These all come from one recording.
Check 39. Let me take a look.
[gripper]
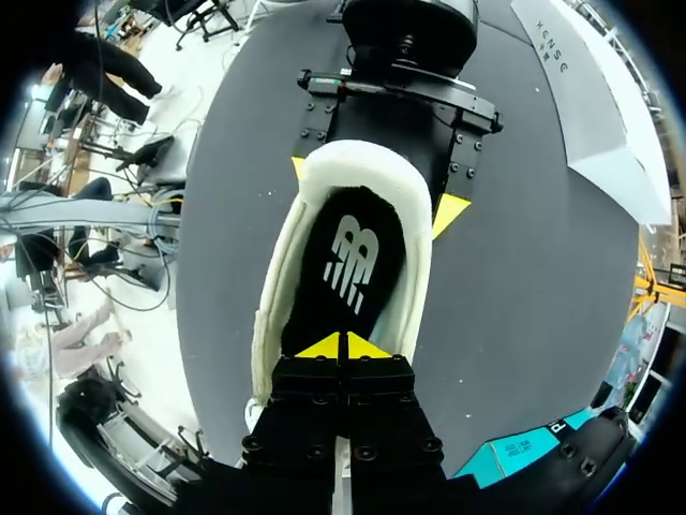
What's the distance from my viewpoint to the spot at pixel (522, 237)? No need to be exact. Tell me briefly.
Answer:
16 cm, roughly.
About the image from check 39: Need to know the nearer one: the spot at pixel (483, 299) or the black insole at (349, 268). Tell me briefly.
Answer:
Closer: the black insole at (349, 268)
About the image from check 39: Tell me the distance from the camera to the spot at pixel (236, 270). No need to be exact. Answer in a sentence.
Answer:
The depth is 19 cm.
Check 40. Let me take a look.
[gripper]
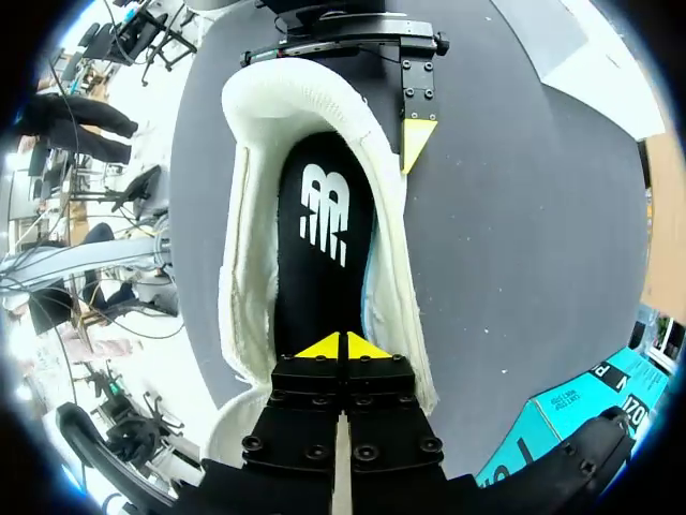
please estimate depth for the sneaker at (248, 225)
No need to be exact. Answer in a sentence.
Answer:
I'd say 10 cm.
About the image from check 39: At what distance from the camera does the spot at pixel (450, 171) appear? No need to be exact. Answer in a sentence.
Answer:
The camera is 13 cm from the spot at pixel (450, 171).
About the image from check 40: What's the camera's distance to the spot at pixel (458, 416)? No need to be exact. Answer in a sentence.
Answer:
Its depth is about 17 cm.
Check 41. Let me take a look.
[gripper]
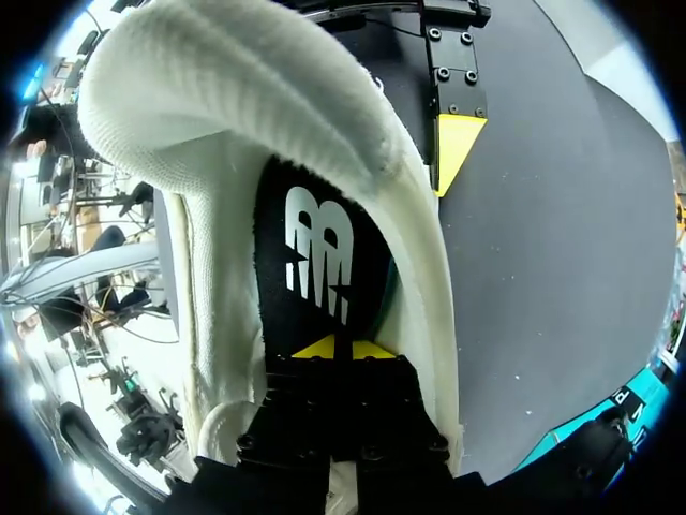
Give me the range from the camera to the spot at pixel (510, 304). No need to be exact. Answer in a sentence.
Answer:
It's roughly 11 cm from the lens.
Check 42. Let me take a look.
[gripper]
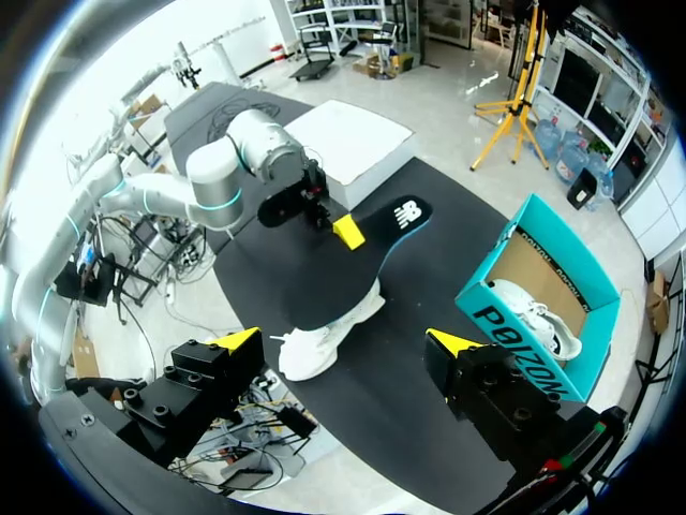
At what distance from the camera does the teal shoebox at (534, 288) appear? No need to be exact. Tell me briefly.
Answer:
About 43 cm from the camera.
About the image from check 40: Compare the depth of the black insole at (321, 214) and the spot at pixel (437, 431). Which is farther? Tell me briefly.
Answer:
the spot at pixel (437, 431)
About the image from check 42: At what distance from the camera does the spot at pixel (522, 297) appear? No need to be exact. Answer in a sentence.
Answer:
That's 37 cm.
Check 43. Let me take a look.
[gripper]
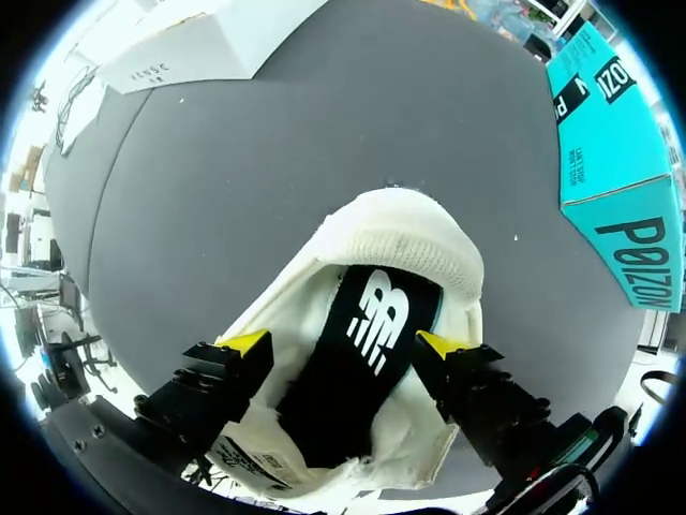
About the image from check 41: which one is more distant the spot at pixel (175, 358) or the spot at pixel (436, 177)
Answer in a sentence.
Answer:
It's the spot at pixel (175, 358).
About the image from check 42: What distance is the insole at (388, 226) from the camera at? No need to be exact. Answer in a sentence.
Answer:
It's 29 cm away.
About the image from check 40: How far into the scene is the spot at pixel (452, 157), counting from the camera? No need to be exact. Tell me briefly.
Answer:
15 cm, roughly.
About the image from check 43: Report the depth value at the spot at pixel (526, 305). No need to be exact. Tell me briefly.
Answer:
16 cm or so.
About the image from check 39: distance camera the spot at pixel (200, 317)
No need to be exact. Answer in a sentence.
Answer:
I'd say 20 cm.
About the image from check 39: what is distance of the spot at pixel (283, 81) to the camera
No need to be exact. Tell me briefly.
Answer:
Approximately 18 cm.
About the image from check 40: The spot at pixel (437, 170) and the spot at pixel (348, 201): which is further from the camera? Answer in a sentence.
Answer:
I think the spot at pixel (437, 170).
